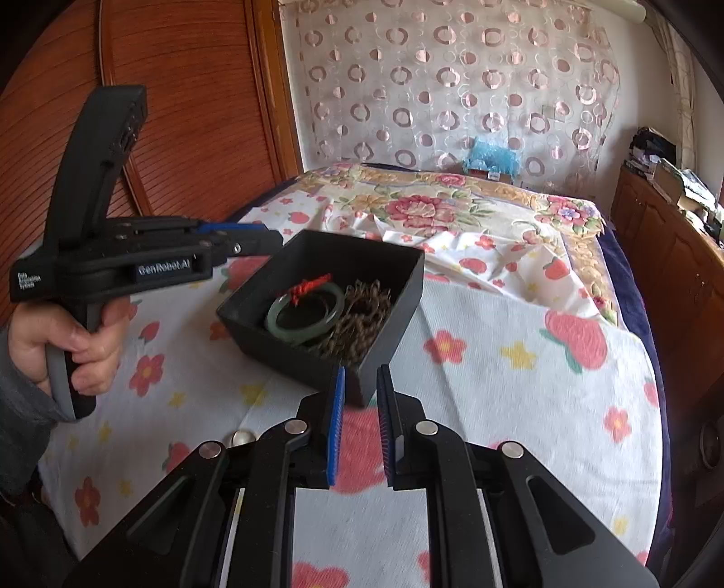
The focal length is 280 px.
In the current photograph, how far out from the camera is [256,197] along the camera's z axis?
3.660ft

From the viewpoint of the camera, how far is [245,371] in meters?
0.22

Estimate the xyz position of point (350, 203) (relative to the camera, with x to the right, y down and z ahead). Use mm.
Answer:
(-42, -407, 1071)

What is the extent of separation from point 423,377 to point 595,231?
111.3cm

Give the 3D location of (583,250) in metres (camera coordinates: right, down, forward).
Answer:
(0.790, -0.192, 0.740)

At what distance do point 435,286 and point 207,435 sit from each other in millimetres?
251

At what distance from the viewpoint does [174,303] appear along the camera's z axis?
11.97 inches

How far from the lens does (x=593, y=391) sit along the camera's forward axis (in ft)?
0.54

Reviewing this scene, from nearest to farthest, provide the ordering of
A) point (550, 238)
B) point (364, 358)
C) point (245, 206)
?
point (364, 358) → point (550, 238) → point (245, 206)

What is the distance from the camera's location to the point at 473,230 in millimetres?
860

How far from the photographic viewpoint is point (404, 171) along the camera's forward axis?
1.25 metres

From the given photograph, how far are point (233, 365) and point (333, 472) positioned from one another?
0.19 metres

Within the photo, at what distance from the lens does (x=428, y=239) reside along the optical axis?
79.1 cm

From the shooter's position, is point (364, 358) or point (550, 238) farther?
point (550, 238)

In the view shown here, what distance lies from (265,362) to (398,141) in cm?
199.3

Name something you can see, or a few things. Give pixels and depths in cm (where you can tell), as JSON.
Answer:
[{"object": "wooden headboard", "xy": [180, 113], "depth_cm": 64.5}, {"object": "green jade bangle", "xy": [305, 312]}, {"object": "black open box", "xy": [398, 289]}, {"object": "red cord bracelet", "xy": [310, 286]}]

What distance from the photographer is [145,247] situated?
0.300 ft

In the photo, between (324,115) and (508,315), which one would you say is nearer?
(508,315)
